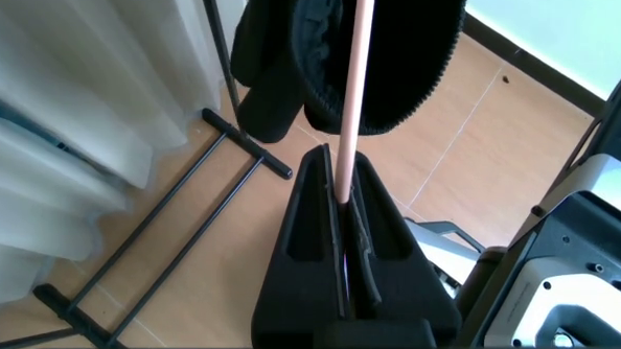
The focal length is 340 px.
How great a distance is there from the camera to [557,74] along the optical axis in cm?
139.6

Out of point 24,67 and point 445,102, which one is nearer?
point 24,67

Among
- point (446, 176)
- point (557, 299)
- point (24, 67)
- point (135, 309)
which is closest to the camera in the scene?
point (557, 299)

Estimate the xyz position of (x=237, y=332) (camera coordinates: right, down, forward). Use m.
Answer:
(-0.233, 0.508, 1.087)

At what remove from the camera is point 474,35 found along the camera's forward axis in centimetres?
149.3

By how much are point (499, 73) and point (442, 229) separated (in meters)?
0.91

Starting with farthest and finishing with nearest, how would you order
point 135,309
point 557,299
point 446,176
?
point 446,176
point 135,309
point 557,299

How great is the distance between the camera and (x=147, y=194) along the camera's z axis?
1194 millimetres

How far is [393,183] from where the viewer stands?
127.6cm

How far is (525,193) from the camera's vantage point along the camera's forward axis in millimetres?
1309

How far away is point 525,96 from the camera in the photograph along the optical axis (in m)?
1.44

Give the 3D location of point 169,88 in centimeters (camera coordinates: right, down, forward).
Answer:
(-43.4, -26.6, 104.4)

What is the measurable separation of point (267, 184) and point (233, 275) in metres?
0.33

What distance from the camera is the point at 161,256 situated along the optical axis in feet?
3.74

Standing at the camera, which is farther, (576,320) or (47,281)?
(47,281)

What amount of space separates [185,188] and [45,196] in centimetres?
41.4

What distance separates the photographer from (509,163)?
1.34 meters

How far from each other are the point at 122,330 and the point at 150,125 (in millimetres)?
648

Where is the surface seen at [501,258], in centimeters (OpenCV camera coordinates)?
(22.6, 10.0, 40.2)

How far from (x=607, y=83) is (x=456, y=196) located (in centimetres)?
77.0

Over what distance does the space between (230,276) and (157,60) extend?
70.5cm

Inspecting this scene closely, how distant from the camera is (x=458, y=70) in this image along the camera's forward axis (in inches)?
57.26

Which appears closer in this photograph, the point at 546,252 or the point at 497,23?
the point at 546,252
